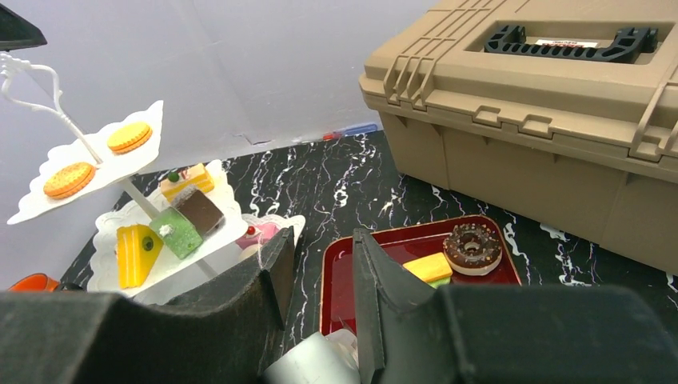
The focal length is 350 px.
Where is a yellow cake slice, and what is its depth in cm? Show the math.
Position in the image: (140, 243)
Edge pixels: (139, 225), (141, 284)
Span in pixels = sqrt((141 - 139)^2 + (284 - 225)^2) = 59 px
True span: about 7.0 cm
Distance = focal length * true span / span in pixels = 350 * 7.0 / 59 = 41.5 cm
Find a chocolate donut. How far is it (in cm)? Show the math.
Position in the image: (472, 246)
Edge pixels: (444, 249), (500, 249)
Span in pixels = 500 - 444 = 56 px
True span: about 6.6 cm
Distance = focal length * true span / span in pixels = 350 * 6.6 / 56 = 41.2 cm
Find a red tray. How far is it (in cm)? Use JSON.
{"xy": [410, 243], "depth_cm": 49.0}
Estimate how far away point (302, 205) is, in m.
0.620
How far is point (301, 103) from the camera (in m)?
0.725
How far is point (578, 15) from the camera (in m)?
0.372
